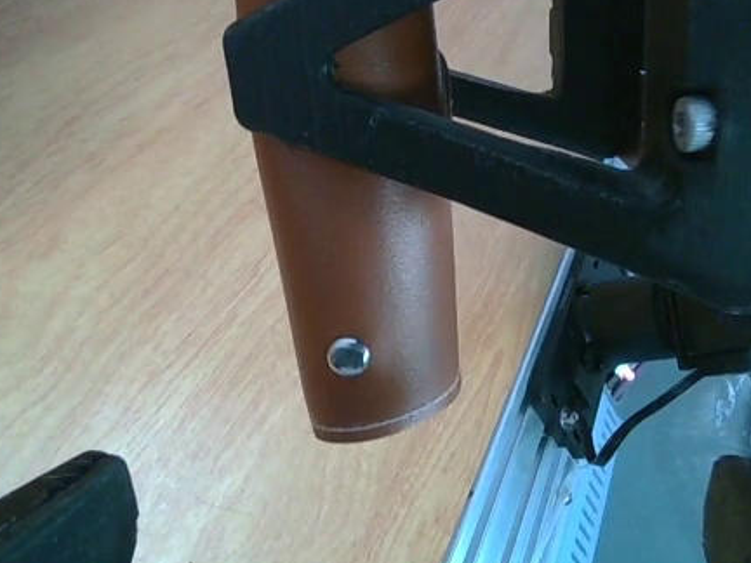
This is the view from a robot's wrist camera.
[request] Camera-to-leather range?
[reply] 10.7 cm
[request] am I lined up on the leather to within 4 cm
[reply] Yes
